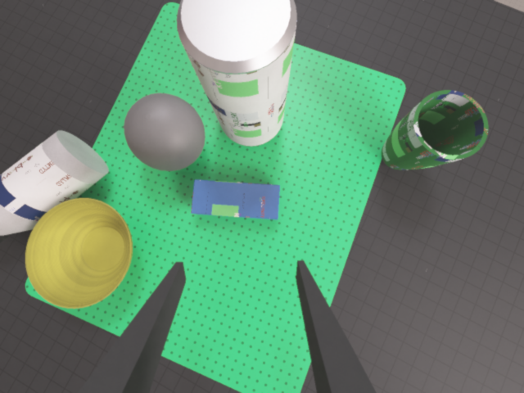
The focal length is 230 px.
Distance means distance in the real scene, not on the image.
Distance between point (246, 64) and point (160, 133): 92 mm
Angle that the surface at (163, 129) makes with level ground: 24°
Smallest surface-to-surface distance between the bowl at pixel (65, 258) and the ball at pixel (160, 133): 46 mm
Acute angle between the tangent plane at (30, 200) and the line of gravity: 46°
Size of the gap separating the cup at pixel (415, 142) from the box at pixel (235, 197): 102 mm
